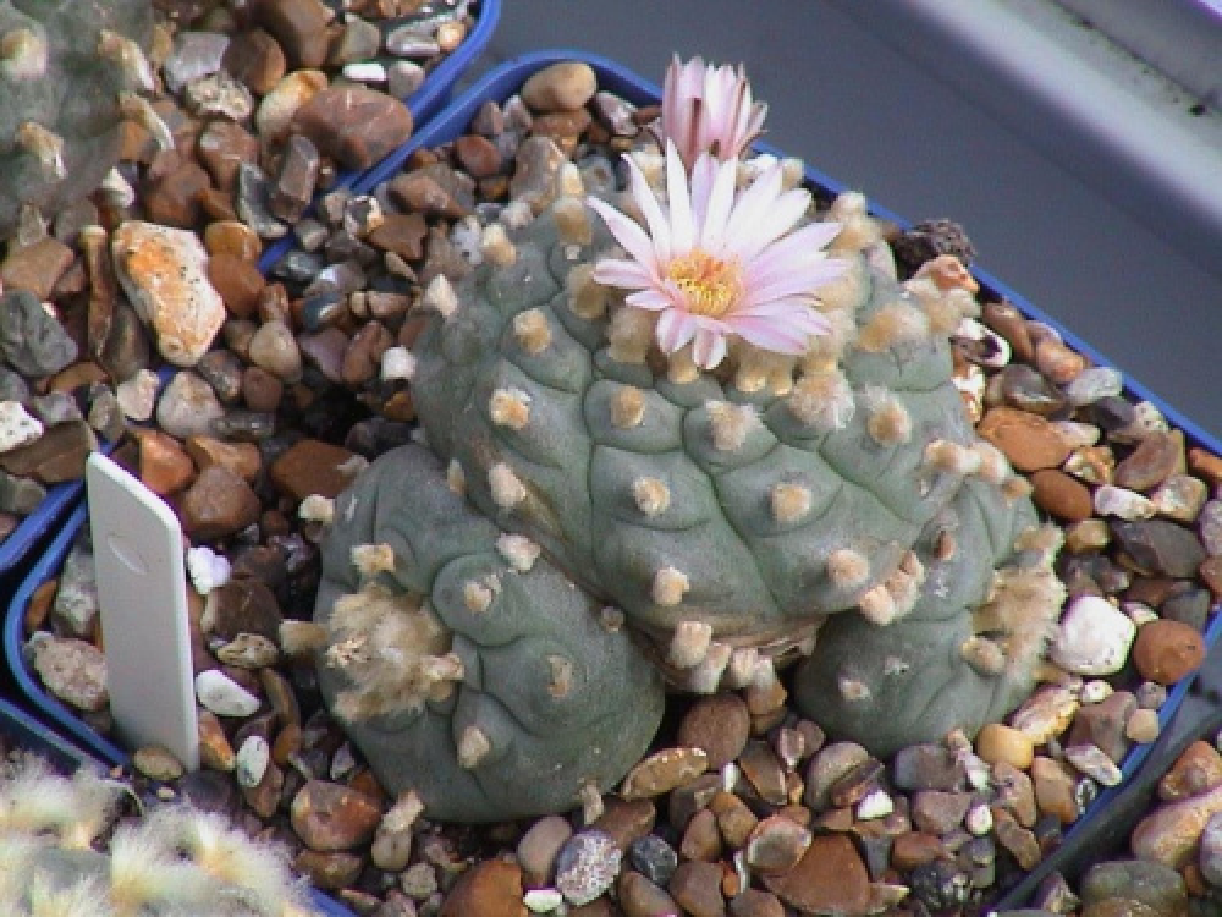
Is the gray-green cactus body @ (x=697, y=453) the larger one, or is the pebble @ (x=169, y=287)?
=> gray-green cactus body
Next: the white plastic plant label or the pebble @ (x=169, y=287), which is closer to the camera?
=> white plastic plant label
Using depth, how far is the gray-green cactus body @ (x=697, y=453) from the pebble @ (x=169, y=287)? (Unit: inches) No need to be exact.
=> 4
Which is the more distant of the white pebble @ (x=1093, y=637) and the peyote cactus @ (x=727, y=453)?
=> white pebble
